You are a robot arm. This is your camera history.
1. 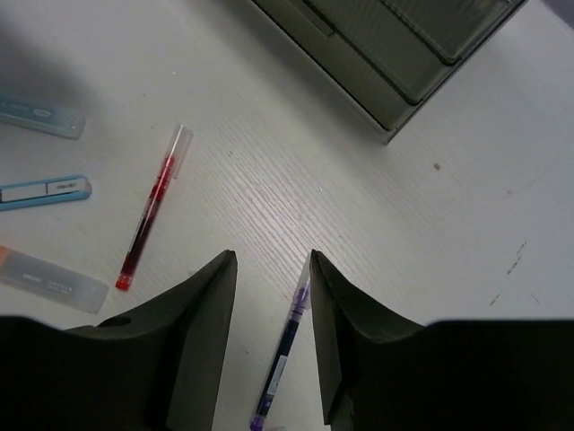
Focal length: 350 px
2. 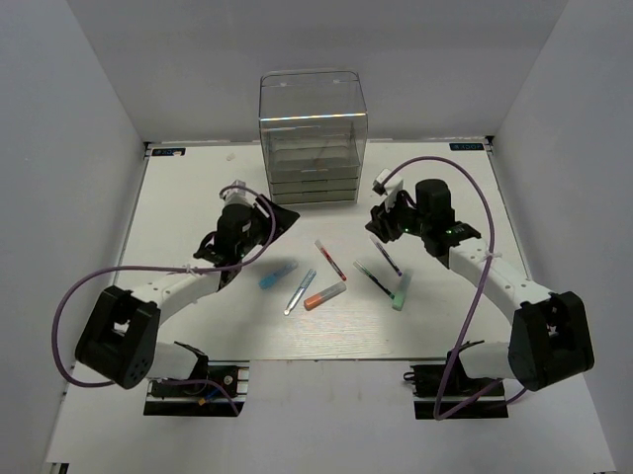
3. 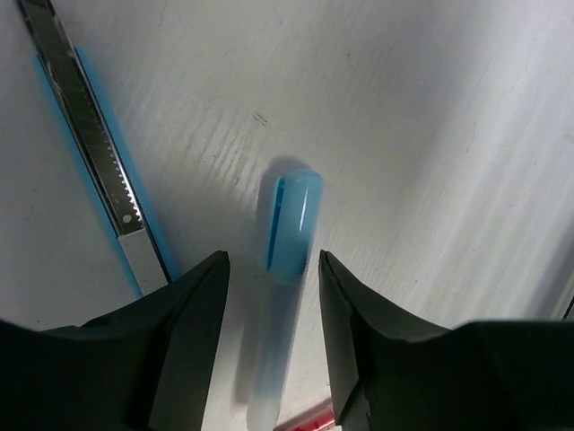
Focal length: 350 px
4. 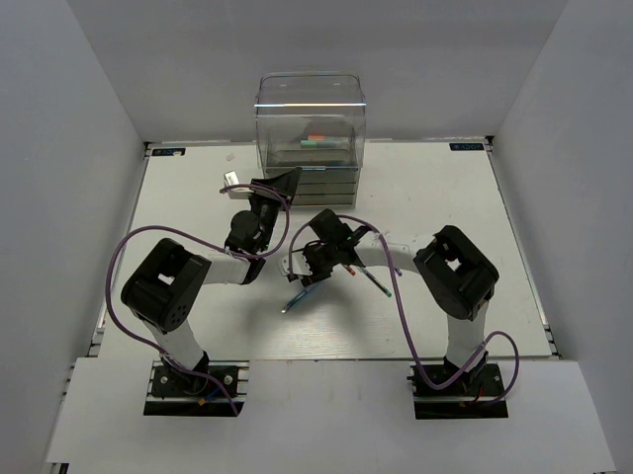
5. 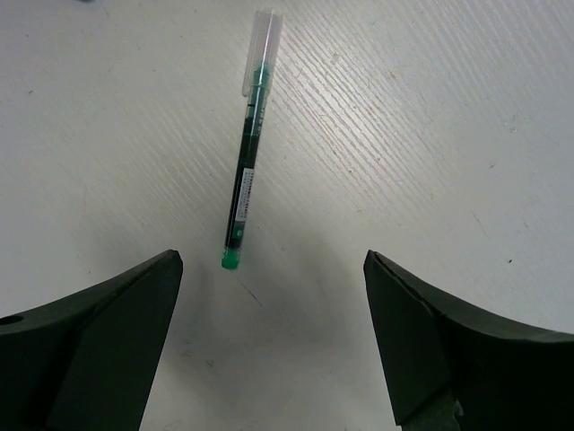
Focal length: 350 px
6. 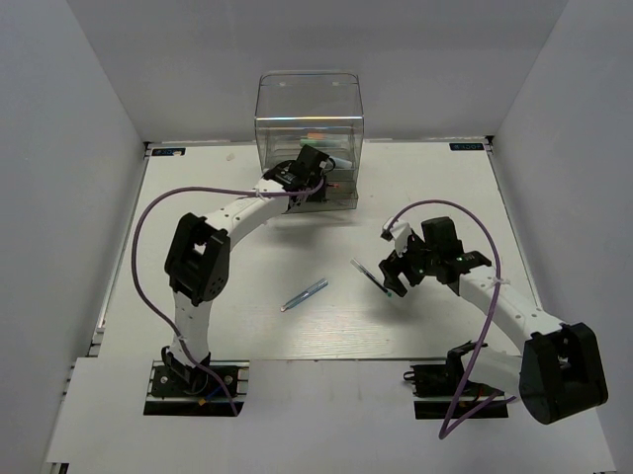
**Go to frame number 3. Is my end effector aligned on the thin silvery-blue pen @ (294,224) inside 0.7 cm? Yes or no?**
No

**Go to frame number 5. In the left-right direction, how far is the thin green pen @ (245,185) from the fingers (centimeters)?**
Left: 1.7 cm

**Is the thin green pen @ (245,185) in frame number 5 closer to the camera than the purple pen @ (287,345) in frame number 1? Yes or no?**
Yes

